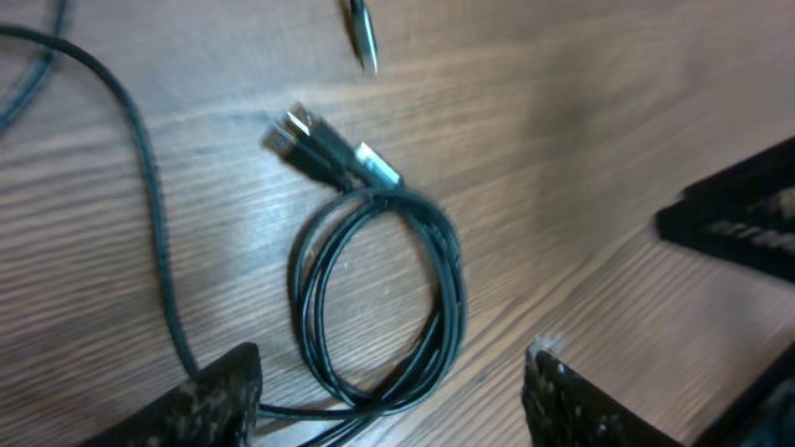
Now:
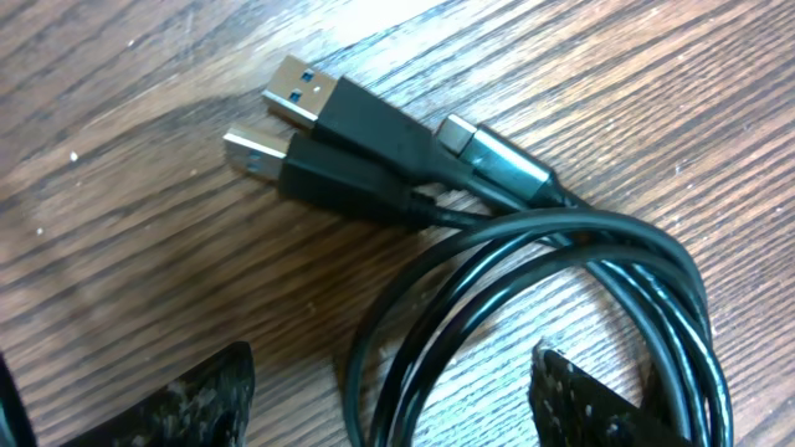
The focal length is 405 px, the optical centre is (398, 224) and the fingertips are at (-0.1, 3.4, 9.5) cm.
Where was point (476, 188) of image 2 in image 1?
[368, 179]
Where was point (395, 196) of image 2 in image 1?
[336, 172]
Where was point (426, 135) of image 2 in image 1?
[352, 152]
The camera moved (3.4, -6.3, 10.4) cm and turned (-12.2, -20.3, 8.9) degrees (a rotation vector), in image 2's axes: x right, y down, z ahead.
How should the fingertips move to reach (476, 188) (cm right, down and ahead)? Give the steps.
In image 1: (368, 179)
Lens distortion: small
Without the rotation = (368, 179) rotated by (12.2, 20.3, -8.9) degrees = (502, 78)
Parallax in y = 78 - 188 = -110 px
Pixels from centre = 78 - 224 = -146 px
Depth = (focal length · move down - pixels from centre · move ahead) / parallax = (405 · (-6.3) - (-146) · 10.4) / (-110) = (-2551.5 - (-1518.4)) / (-110) = -1033.1 / (-110) = 9.4 cm
Right of the camera = (x - centre x) · depth / focal length = (476 - 398) · 9.4 / 405 = 1.8 cm
Down from the camera = (y - centre y) · depth / focal length = (188 - 224) · 9.4 / 405 = -0.8 cm
From the fingertips = (right, down, depth) - fingertips = (1.8, -0.8, 9.4) - (-0.1, 3.4, 9.5) = (1.9, -4.2, -0.1) cm
Is that point where the fingertips would close? no
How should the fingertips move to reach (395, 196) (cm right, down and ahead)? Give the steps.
In image 1: (336, 172)
Lens distortion: small
Without the rotation = (336, 172) rotated by (12.2, 20.3, -8.9) degrees = (467, 79)
Parallax in y = 79 - 196 = -117 px
Pixels from centre = 79 - 224 = -145 px
Depth = (focal length · move down - pixels from centre · move ahead) / parallax = (405 · (-6.3) - (-145) · 10.4) / (-117) = (-2551.5 - (-1508)) / (-117) = -1043.5 / (-117) = 8.9 cm
Right of the camera = (x - centre x) · depth / focal length = (395 - 398) · 8.9 / 405 = -0.1 cm
Down from the camera = (y - centre y) · depth / focal length = (196 - 224) · 8.9 / 405 = -0.6 cm
From the fingertips = (right, down, depth) - fingertips = (-0.1, -0.6, 8.9) - (-0.1, 3.4, 9.5) = (0.0, -4.0, -0.6) cm
Is that point where the fingertips would close? no
